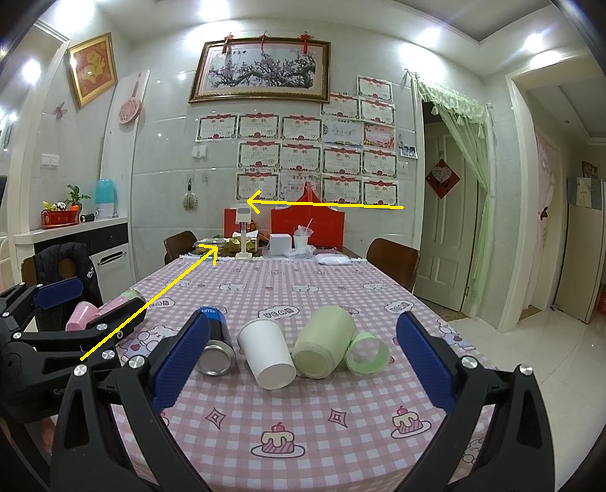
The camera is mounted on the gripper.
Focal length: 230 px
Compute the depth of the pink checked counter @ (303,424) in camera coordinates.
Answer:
About 0.212 metres
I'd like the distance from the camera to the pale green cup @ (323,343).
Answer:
About 0.288 metres
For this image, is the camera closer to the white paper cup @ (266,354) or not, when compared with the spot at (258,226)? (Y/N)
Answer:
Y
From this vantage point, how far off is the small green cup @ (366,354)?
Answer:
About 0.310 metres
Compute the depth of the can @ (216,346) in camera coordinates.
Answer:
About 0.273 metres
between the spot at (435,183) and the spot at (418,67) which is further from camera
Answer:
The spot at (435,183)
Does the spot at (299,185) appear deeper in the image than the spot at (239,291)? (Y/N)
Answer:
Y
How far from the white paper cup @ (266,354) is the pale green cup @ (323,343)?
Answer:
About 0.074 metres
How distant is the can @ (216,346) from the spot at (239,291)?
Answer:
About 0.349 metres
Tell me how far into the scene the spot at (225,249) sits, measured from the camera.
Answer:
About 1.075 metres
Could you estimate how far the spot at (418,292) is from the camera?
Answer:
About 2.441 metres
